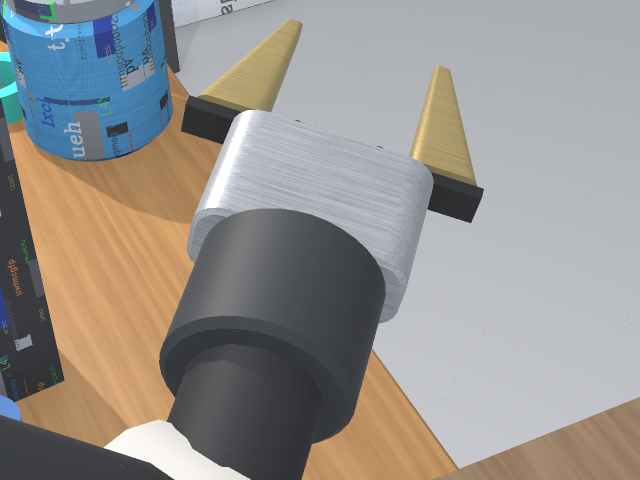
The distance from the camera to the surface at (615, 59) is 2.38 m.
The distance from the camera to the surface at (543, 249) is 2.04 m.
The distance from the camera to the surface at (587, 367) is 1.86 m.
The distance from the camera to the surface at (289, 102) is 2.33 m.
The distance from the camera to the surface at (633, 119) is 2.25 m.
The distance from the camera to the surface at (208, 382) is 0.50 m.
